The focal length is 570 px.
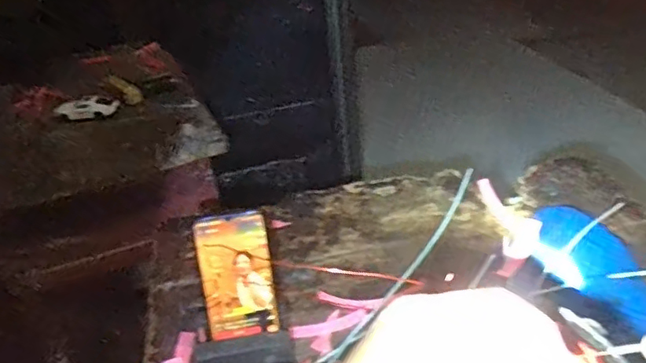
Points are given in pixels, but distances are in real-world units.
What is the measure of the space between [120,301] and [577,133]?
1.709m

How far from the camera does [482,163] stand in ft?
7.335

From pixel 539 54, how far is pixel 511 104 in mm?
228

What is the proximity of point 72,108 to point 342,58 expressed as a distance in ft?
2.029

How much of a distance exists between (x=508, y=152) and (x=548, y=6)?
0.584 m

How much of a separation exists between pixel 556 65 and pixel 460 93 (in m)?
0.378

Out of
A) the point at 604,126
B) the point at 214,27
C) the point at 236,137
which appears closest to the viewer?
the point at 214,27

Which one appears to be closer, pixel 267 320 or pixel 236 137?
pixel 267 320

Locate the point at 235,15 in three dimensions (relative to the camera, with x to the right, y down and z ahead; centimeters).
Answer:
(-18.2, -34.5, 119.2)

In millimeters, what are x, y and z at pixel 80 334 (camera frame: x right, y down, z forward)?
(-432, 272, 1022)

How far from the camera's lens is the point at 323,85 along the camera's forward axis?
53.87 inches

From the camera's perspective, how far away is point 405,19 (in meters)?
2.214

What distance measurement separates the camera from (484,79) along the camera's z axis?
225.3 centimetres

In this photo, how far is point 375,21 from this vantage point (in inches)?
88.29

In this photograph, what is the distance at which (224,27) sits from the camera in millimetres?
1189

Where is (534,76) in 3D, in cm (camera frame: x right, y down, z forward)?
(81.7, -40.4, 221.4)

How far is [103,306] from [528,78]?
1.787 m

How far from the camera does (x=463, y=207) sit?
2.909 ft

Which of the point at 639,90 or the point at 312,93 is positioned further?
the point at 639,90

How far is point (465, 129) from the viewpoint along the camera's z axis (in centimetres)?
226.8

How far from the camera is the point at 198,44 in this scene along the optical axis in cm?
117.9

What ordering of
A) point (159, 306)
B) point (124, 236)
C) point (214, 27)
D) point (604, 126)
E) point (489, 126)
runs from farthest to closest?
point (489, 126)
point (604, 126)
point (214, 27)
point (124, 236)
point (159, 306)
